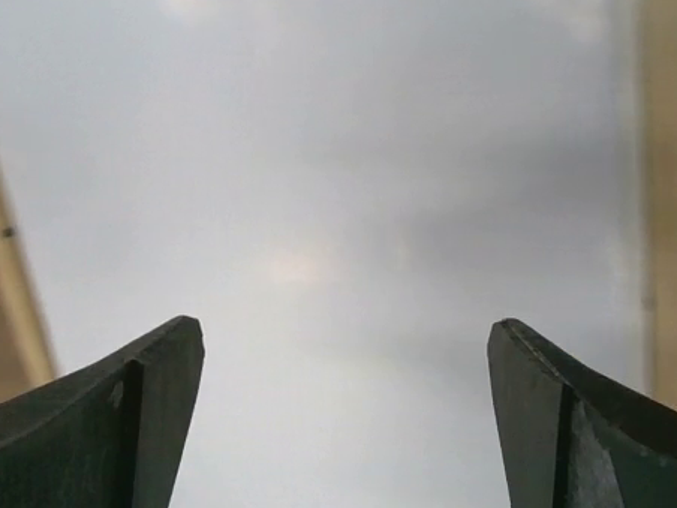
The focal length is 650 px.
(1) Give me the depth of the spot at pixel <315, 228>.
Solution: approximately 25.9 centimetres
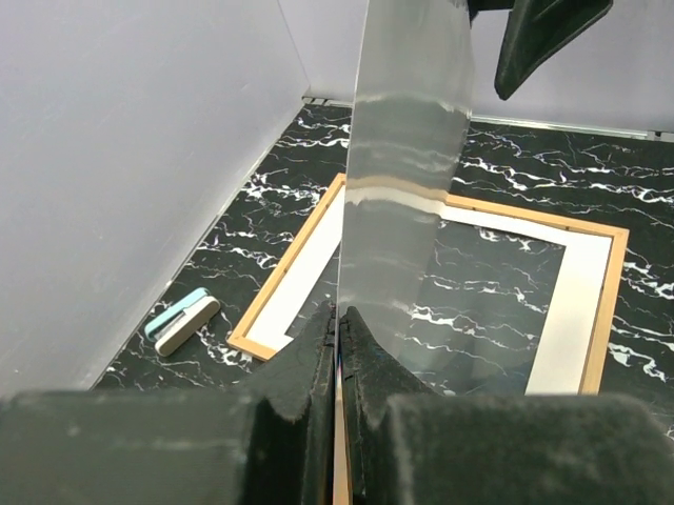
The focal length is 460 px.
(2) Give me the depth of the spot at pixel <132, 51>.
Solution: approximately 61.4 centimetres
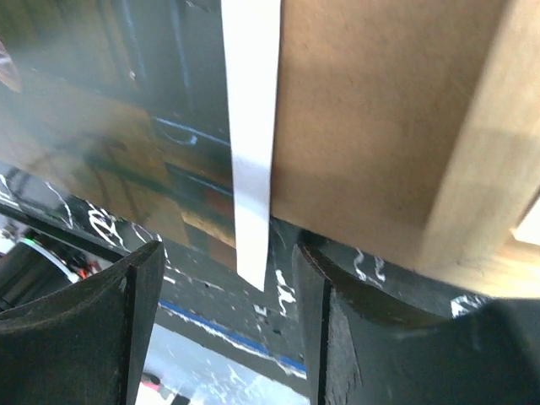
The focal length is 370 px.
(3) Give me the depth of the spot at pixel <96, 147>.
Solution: approximately 16.6 centimetres
